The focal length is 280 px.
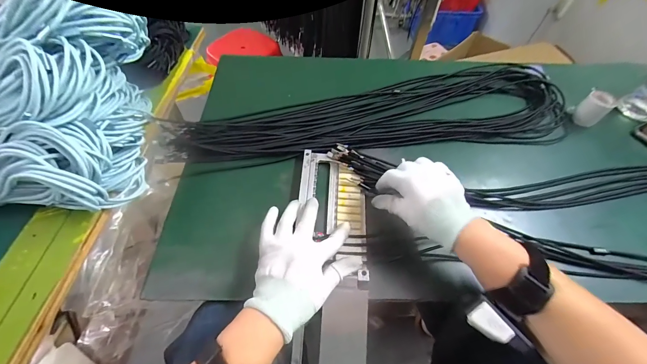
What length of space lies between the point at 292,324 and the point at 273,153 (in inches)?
10.72

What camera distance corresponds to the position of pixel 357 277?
0.345 m

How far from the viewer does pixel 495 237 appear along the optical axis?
11.78 inches

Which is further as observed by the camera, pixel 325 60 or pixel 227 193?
pixel 325 60

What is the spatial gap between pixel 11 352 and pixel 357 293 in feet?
1.231

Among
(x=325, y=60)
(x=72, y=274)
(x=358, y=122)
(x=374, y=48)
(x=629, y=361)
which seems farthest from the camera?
(x=374, y=48)

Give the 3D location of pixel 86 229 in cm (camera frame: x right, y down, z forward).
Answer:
(-31.7, 6.3, 37.2)

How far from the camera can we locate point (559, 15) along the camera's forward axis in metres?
1.398

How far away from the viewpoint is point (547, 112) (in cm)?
53.4

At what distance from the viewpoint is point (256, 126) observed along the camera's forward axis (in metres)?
0.513

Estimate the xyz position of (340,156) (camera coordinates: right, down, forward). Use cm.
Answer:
(2.8, -4.2, 44.9)

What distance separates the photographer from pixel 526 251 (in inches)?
11.42

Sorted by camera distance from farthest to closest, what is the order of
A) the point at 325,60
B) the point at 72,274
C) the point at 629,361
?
the point at 325,60 > the point at 72,274 > the point at 629,361

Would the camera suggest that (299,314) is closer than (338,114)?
Yes

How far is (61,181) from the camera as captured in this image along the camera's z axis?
31.5cm

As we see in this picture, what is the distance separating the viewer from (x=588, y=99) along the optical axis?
0.511 metres

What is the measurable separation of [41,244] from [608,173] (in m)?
0.921

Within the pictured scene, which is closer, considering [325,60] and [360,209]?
[360,209]

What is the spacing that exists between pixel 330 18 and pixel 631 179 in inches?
37.36

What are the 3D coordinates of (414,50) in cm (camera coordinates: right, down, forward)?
(36.8, -53.1, 112.3)

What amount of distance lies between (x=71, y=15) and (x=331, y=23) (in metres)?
0.874

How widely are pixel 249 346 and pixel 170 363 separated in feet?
0.466

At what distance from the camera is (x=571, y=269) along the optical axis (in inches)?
14.92
